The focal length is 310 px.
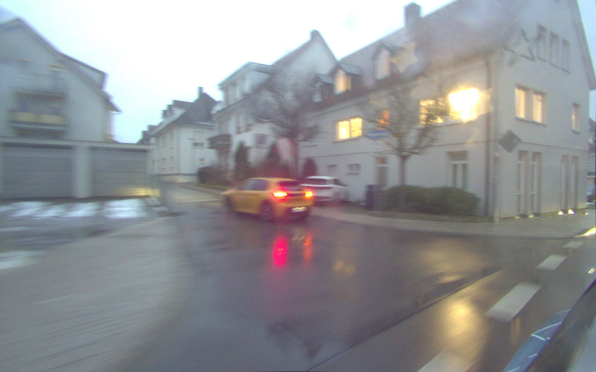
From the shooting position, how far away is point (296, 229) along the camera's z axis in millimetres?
8783

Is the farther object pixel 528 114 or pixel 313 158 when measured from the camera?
pixel 313 158

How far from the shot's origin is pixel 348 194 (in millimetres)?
19657

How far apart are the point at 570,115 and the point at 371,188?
10.3 metres

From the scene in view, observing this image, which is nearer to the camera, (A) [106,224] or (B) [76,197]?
(A) [106,224]

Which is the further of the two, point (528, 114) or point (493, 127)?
point (528, 114)

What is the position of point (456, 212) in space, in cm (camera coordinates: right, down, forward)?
(626, 111, 1186)

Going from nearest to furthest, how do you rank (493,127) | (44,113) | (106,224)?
(106,224) → (493,127) → (44,113)

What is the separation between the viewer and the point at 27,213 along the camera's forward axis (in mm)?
9977

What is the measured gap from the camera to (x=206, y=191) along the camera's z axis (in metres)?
23.6

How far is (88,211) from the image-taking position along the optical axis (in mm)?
10702

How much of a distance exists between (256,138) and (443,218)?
11.1 m

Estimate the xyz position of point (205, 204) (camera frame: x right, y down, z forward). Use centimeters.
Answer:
(-421, 99, 1464)

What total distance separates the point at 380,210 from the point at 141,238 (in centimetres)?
963

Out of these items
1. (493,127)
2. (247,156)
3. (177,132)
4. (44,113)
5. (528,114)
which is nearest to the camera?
(493,127)

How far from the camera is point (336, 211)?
41.6 feet

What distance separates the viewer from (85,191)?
14.0 metres

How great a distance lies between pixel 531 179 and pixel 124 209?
16594 millimetres

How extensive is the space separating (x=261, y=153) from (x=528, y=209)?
16.7 m

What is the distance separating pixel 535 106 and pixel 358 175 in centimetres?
904

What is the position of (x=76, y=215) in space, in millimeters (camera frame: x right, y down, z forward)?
(-7151, 1046, 10127)

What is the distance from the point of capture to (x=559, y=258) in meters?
14.4

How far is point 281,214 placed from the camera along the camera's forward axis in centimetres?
969
